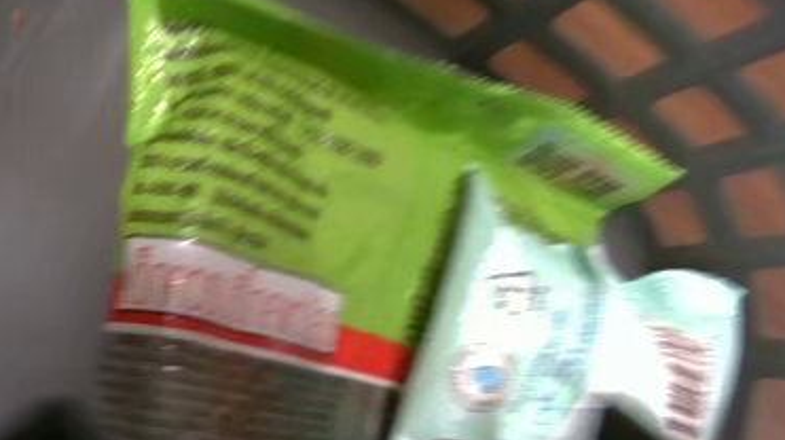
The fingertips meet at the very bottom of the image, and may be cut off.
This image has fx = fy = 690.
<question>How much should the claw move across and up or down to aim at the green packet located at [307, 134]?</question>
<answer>left: 5 mm, up: 25 mm</answer>
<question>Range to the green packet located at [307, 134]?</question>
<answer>129 mm</answer>
